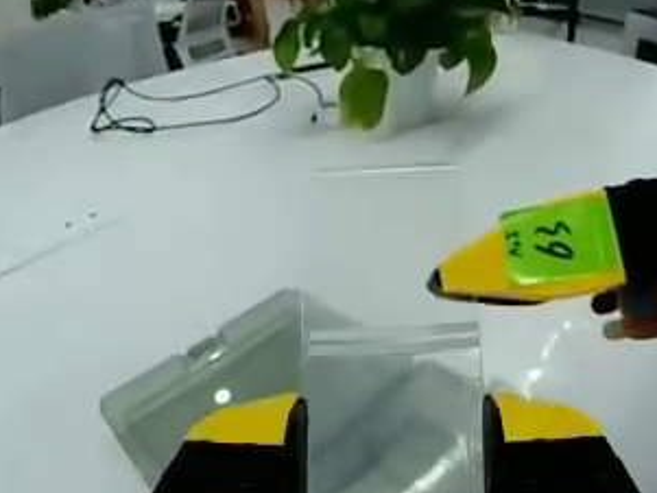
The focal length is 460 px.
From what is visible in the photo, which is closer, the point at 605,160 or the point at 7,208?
the point at 7,208

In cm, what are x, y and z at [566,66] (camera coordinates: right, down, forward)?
(67.1, -50.7, 111.2)

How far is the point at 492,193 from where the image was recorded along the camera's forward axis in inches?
20.01

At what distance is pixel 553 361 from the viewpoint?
0.984 ft

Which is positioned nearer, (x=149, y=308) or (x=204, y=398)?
(x=204, y=398)

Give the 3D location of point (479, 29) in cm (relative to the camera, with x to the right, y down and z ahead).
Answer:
(20.0, -29.3, 55.0)

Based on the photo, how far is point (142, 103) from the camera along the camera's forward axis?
85.1 centimetres

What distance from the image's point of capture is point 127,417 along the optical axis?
24.6cm

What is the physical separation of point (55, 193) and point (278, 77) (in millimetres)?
564

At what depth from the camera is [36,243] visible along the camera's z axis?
448 millimetres

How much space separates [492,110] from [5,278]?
2.549ft

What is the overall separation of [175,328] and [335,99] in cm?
58.0

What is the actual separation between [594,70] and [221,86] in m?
1.021

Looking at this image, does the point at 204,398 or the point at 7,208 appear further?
the point at 7,208

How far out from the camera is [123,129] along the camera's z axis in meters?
0.718

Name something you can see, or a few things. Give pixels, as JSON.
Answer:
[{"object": "clear divider", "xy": [391, 363]}]

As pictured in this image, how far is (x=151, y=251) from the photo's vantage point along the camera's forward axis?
434mm

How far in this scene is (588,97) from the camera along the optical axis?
852 millimetres
